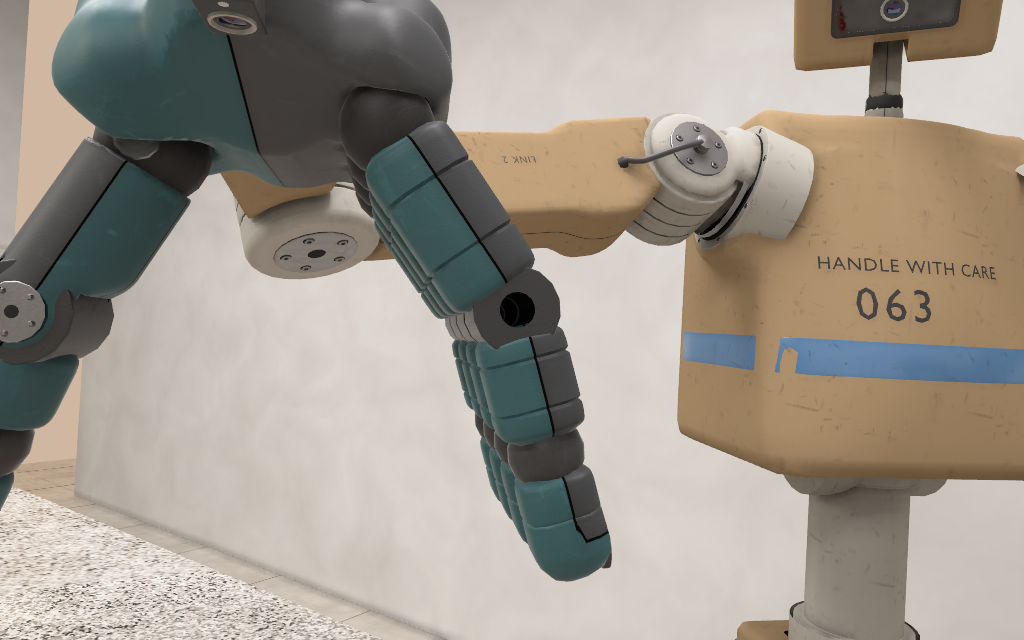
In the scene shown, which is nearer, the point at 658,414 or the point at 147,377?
the point at 658,414

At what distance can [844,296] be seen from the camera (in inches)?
25.78

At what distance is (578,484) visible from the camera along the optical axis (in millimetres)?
197

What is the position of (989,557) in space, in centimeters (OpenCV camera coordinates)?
(116.4, 57.9, 172.2)

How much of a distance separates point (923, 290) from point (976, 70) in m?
1.502

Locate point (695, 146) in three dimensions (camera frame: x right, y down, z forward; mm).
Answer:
(164, -155, 632)

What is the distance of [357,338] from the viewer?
304.5cm

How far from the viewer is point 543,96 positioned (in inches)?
99.98

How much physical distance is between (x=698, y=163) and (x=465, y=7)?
2418 millimetres

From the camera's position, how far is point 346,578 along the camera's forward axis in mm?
3020

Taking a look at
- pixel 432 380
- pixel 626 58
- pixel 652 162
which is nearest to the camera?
pixel 652 162

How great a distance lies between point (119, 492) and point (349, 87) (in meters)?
4.697

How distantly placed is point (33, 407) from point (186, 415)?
3941mm

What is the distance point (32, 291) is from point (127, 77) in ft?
0.233

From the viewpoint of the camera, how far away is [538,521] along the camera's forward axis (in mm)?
197

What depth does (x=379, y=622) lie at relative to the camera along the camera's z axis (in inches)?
110.77

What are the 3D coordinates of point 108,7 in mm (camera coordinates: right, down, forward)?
(-110, -85, 193)

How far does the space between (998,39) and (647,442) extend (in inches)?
56.13

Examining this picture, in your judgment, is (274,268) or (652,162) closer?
(274,268)

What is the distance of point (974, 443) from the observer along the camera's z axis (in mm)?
650

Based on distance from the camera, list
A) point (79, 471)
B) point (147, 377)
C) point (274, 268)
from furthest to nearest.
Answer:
point (79, 471), point (147, 377), point (274, 268)

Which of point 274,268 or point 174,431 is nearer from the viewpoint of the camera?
point 274,268

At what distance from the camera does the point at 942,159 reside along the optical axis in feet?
2.246
